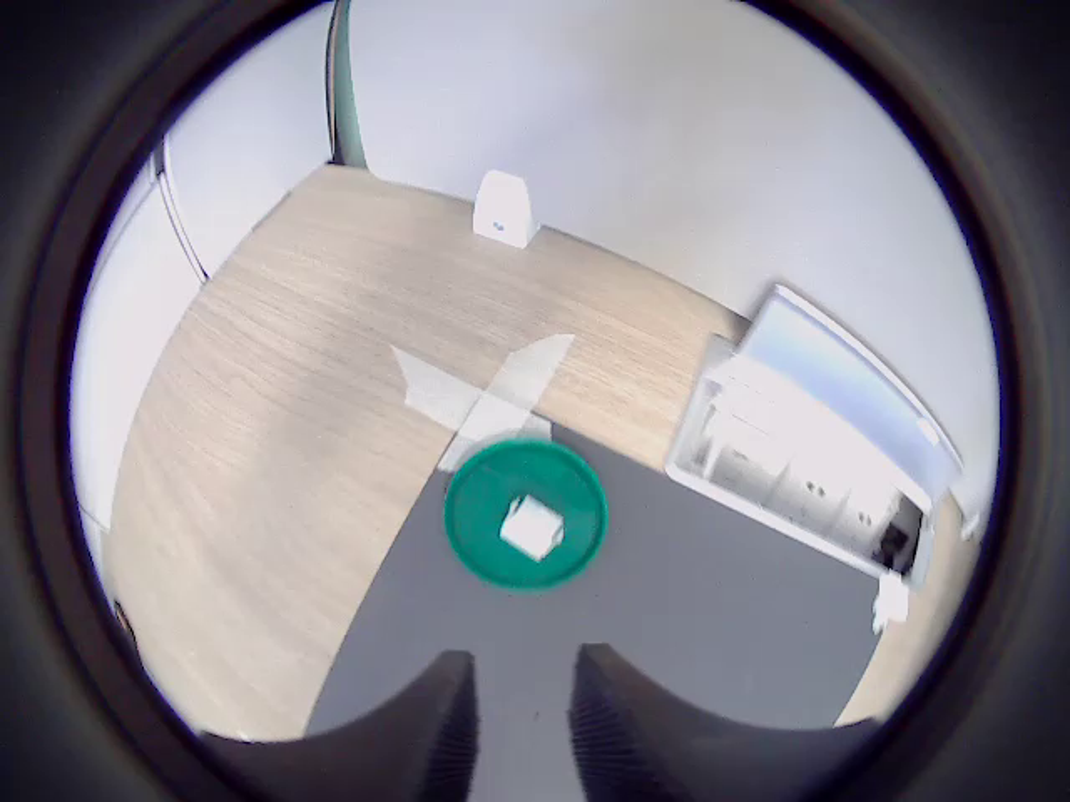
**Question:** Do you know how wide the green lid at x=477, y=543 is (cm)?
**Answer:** The green lid at x=477, y=543: about 8.7 centimeters.

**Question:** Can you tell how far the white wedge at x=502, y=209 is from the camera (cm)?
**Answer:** I'd say 30.4 centimeters.

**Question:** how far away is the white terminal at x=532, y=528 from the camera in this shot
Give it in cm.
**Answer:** The depth is 23.9 centimeters.

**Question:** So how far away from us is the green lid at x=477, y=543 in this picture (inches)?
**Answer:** Roughly 9.5 inches.

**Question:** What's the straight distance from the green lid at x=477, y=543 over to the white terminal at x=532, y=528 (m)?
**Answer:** approx 0.031 meters

